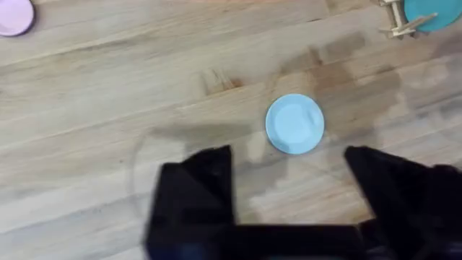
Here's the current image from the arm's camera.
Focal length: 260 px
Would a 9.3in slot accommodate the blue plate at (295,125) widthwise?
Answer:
Yes.
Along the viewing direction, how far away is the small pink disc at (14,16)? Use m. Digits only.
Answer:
0.452
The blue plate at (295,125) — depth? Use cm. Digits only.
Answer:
50.1
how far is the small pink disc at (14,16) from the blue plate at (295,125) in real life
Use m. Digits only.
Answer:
0.531
